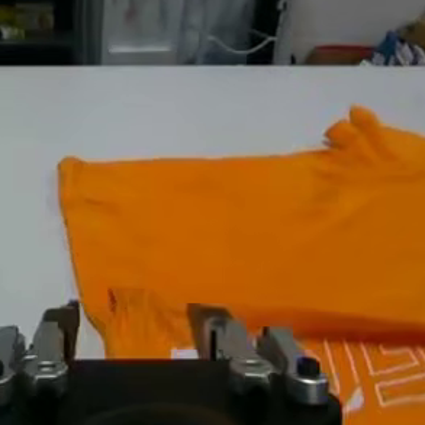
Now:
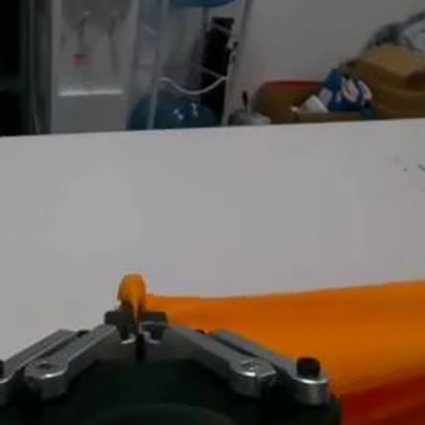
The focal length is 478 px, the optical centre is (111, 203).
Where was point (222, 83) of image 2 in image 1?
[270, 44]
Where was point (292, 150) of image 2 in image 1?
[315, 85]
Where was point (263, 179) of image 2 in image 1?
[284, 106]
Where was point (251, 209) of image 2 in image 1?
[269, 127]
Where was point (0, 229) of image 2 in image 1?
[56, 130]
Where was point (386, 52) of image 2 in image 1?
out of view
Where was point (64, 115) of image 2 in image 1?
hidden
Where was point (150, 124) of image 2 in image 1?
hidden
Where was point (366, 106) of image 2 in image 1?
hidden
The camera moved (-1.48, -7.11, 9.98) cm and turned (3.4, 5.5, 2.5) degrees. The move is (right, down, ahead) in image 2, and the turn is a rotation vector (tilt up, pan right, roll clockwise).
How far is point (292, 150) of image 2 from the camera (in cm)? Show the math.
Same point in image 1: (315, 85)
Lens distortion: small
Without the rotation = (315, 85) rotated by (-3.4, -5.5, -2.5) degrees = (256, 111)
Parallax in y = 111 - 150 = -39 px
Pixels from centre = 111 - 203 = -92 px
Depth = (focal length · move down - pixels from centre · move ahead) / parallax = (478 · (-7.11) - (-92) · 9.98) / (-39) = (-3398.58 - (-918.16)) / (-39) = -2480.42 / (-39) = 63.6 cm
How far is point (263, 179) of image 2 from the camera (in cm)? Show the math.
Same point in image 1: (284, 106)
Lens distortion: small
Without the rotation = (284, 106) rotated by (-3.4, -5.5, -2.5) degrees = (229, 131)
Parallax in y = 131 - 179 = -48 px
Pixels from centre = 131 - 203 = -72 px
Depth = (focal length · move down - pixels from centre · move ahead) / parallax = (478 · (-7.11) - (-72) · 9.98) / (-48) = (-3398.58 - (-718.56)) / (-48) = -2680.02 / (-48) = 55.8 cm
